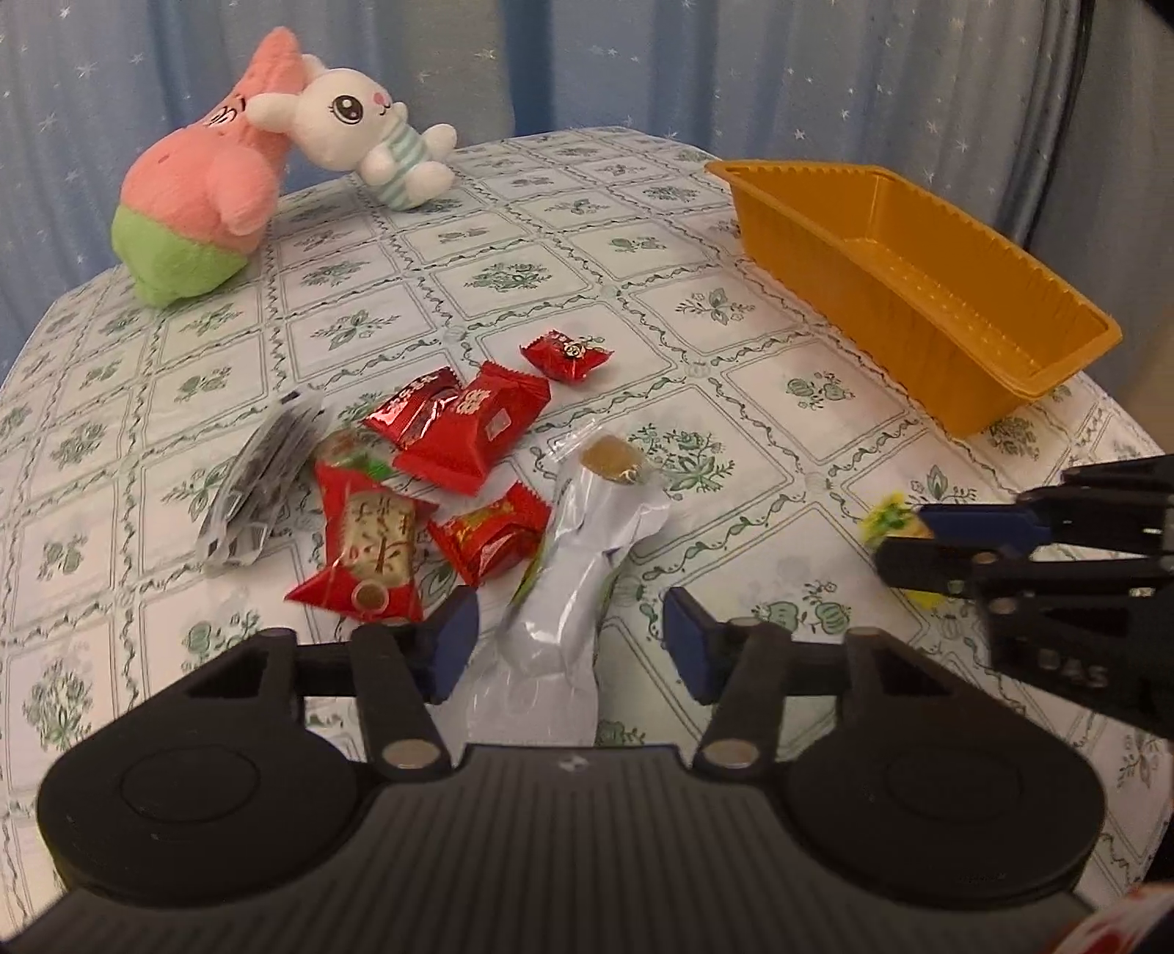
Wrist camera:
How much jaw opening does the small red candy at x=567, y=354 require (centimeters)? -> About 2.2 cm
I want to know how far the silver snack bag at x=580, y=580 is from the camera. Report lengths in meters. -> About 0.168 m
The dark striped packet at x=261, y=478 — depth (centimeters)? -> About 19.1 cm
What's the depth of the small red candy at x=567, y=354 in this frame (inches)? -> About 10.2 in
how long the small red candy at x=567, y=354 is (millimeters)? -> About 35 mm
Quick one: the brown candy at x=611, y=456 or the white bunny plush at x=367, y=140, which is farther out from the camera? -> The white bunny plush
